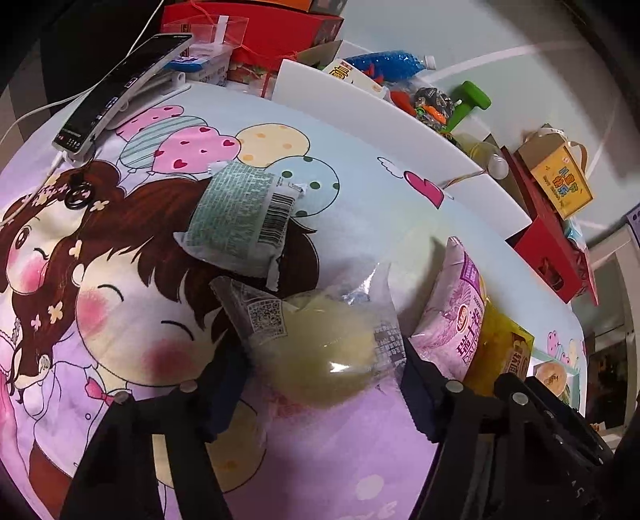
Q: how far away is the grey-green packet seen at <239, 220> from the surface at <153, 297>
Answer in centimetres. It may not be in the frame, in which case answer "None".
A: 6.2 centimeters.
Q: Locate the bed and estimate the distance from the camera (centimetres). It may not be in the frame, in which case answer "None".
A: None
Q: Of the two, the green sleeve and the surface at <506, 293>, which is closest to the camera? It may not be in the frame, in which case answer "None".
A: None
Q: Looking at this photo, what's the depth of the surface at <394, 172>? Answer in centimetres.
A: 21.8 centimeters.
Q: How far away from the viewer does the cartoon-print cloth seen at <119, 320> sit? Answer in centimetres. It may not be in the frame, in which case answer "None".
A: 9.4 centimeters.
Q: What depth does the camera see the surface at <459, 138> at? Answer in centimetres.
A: 44.0 centimeters.
